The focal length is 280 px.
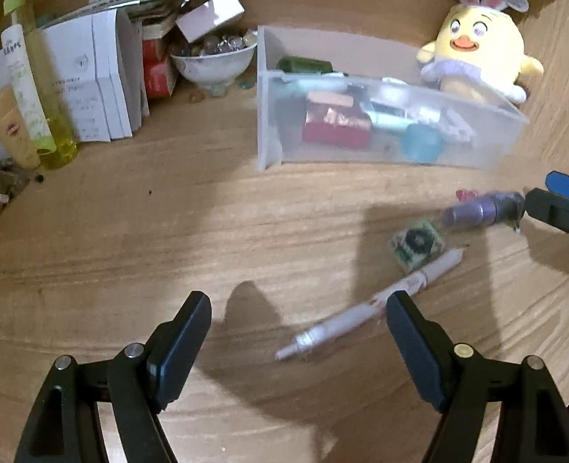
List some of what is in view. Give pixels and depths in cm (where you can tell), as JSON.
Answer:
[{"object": "yellow plush chick", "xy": [482, 54], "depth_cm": 23.8}, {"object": "small green square packet", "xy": [417, 244], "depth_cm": 15.3}, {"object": "yellow bottle", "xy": [38, 82]}, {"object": "clear plastic bin", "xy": [388, 153]}, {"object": "grey pen", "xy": [366, 309], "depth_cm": 13.1}]

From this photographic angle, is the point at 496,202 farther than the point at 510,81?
No

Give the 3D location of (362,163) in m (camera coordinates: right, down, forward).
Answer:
(0.065, -0.057, 0.218)

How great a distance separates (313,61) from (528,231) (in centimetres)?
27.4

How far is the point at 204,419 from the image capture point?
0.103 m

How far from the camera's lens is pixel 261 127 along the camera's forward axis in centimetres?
17.5

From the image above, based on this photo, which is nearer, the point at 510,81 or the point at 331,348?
the point at 331,348

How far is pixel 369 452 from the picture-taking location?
0.094 m

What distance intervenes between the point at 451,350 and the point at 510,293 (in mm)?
134

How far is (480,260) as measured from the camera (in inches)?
6.34

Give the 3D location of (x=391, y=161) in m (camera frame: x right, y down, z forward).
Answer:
(0.092, -0.060, 0.218)

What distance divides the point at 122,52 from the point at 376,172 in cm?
25.1

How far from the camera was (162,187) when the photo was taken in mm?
192

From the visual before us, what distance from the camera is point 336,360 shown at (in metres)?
0.124

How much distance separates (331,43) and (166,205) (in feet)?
0.817

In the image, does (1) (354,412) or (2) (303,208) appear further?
(2) (303,208)

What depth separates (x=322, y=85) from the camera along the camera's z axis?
0.153 meters

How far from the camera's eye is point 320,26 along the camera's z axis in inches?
12.42
